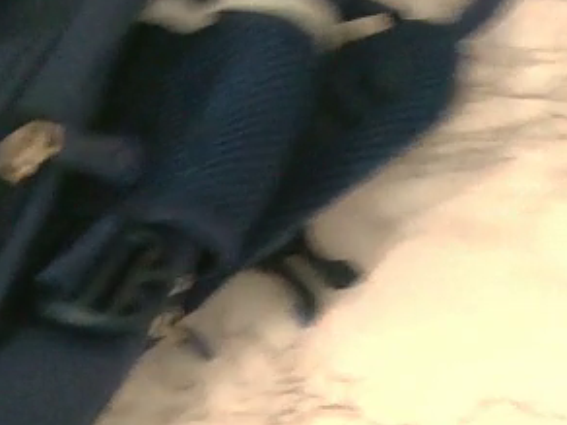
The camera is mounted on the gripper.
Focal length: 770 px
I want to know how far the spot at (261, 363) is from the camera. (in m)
0.262
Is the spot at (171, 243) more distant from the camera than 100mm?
yes
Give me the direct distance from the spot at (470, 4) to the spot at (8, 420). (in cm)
24.0
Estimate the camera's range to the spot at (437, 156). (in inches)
11.6
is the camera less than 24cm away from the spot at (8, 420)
yes
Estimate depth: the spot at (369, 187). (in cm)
28.8
